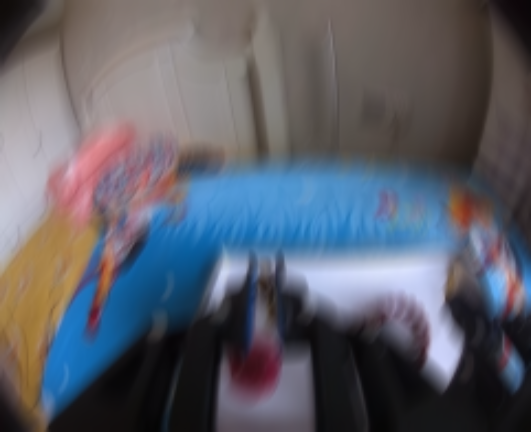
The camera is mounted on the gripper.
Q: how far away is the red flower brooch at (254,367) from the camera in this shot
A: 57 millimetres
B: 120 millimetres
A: B
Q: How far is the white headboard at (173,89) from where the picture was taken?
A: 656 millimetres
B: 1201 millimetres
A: A
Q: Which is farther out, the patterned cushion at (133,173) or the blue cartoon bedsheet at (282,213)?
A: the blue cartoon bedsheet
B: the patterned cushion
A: B
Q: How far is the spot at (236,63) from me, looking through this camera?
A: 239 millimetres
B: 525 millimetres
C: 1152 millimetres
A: B
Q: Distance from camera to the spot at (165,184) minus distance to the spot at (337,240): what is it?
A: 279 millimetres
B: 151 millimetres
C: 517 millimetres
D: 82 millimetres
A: B
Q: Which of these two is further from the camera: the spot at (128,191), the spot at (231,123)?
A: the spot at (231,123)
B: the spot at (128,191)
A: A
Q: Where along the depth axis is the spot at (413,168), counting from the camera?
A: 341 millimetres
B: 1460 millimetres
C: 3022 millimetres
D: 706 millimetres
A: A
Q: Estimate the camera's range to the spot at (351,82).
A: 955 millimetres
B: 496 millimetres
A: B
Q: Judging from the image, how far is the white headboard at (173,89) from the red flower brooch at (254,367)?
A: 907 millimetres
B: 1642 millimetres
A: A
